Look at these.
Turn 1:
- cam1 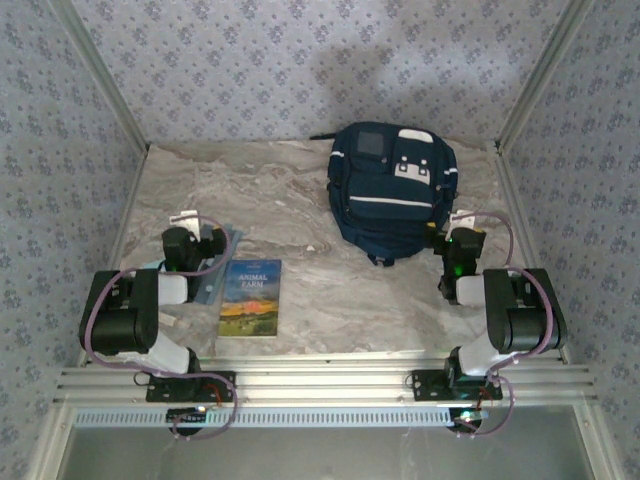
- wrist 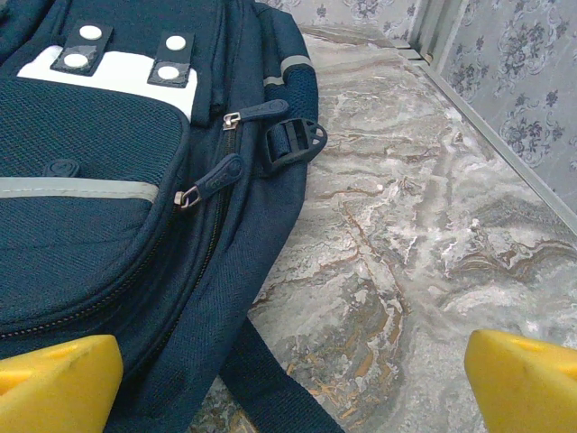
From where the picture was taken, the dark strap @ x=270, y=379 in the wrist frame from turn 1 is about 151 mm away.
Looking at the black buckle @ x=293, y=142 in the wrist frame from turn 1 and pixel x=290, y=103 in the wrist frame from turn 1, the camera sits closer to the black buckle @ x=293, y=142 in the wrist frame from turn 1.
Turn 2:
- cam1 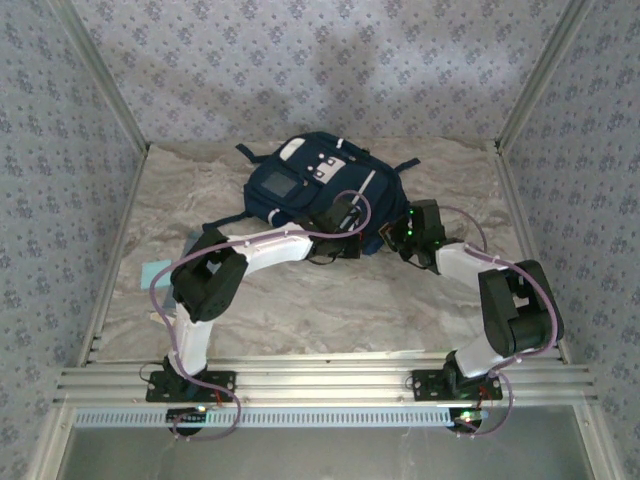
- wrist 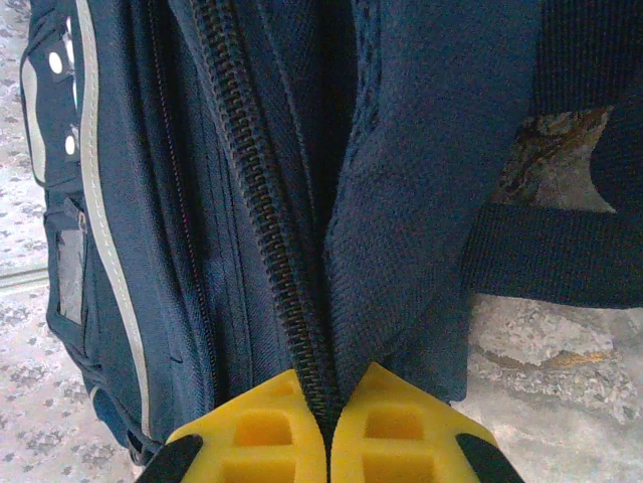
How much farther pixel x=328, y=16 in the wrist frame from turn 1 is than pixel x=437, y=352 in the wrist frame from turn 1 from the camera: 253 mm.
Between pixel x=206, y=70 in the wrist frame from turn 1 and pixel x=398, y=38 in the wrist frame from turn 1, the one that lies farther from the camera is pixel x=398, y=38 in the wrist frame from turn 1.
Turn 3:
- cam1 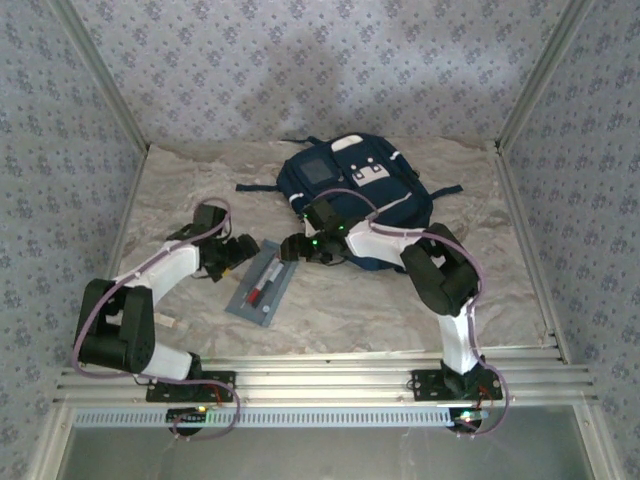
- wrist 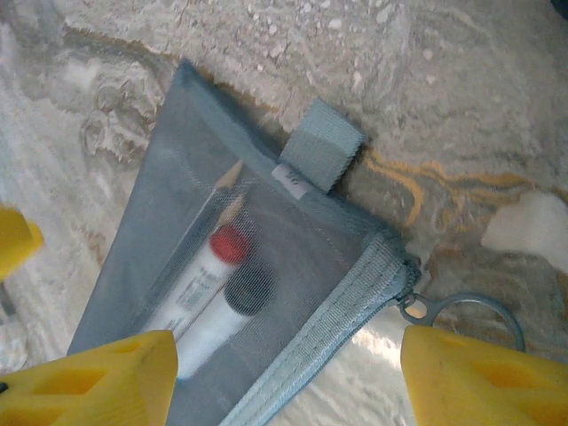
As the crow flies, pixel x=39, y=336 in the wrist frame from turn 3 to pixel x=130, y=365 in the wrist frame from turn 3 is 273 mm.
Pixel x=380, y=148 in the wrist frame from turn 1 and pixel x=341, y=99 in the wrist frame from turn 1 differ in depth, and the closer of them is pixel x=380, y=148 in the wrist frame from turn 1.
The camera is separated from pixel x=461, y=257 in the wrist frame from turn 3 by 96 mm.
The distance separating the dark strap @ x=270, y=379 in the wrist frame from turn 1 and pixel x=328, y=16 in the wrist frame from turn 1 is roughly 413 mm.
